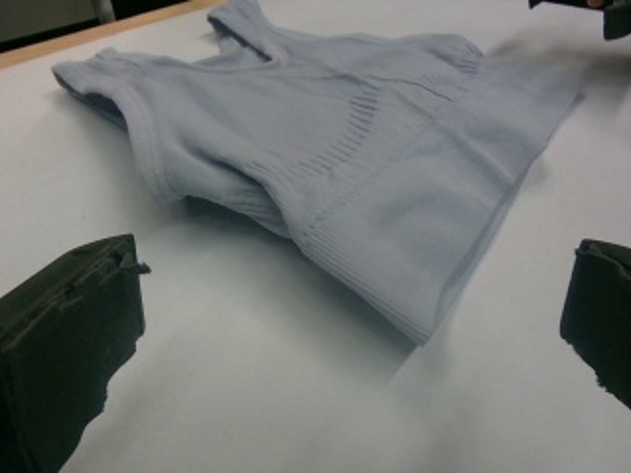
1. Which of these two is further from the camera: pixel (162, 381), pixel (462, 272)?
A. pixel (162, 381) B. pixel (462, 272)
B
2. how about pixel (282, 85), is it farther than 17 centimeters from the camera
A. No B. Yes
B
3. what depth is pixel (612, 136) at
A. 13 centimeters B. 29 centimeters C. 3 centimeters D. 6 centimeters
B
